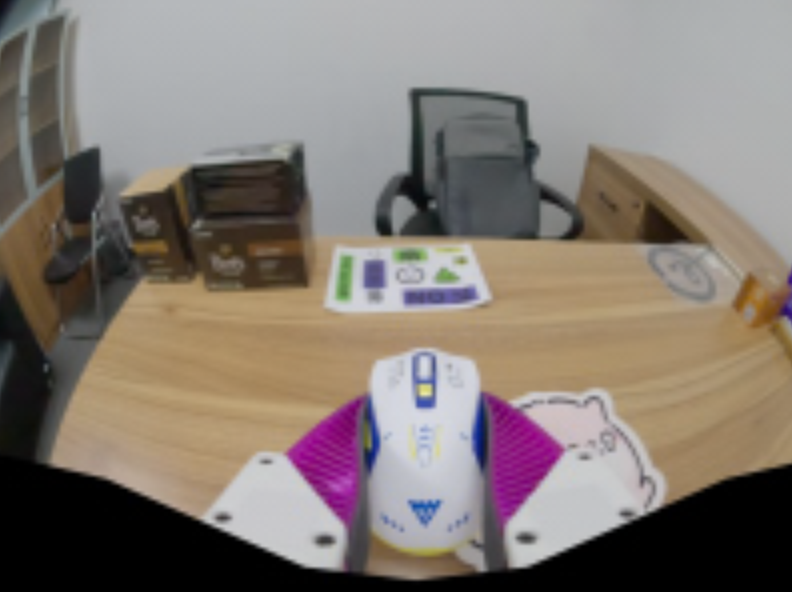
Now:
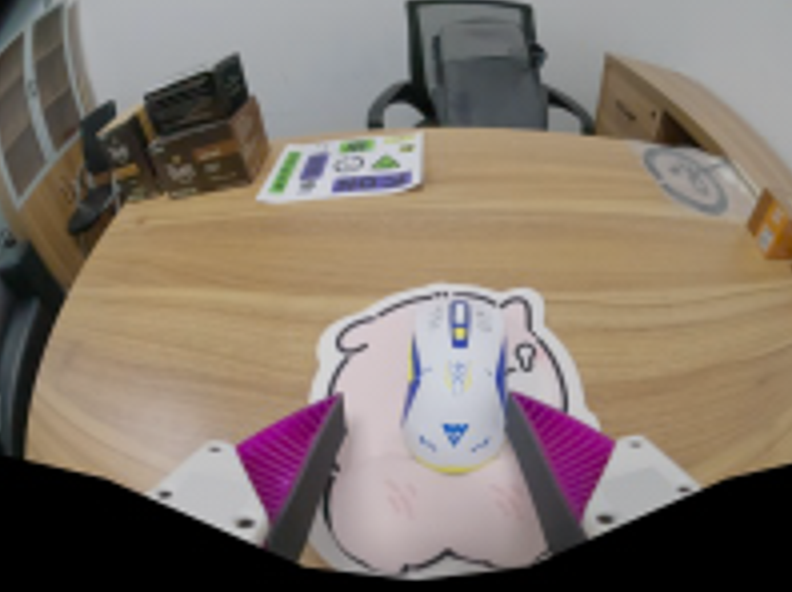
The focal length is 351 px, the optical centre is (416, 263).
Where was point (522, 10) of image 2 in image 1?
[517, 104]
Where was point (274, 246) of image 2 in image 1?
[362, 360]
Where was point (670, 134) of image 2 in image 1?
[653, 223]
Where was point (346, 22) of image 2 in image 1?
[341, 103]
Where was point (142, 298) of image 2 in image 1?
[203, 406]
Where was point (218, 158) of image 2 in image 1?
[277, 256]
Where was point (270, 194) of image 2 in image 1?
[337, 301]
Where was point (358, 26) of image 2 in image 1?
[352, 108]
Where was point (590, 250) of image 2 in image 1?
[630, 350]
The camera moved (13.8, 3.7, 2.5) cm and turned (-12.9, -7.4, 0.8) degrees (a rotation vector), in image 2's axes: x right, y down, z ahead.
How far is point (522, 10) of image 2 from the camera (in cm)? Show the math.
Match in image 1: (517, 104)
Lens distortion: too large to triangulate
Estimated depth ≈ 92.4 cm
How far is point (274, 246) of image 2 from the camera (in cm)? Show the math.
Match in image 1: (362, 360)
Lens distortion: too large to triangulate
Estimated depth ≈ 33.9 cm
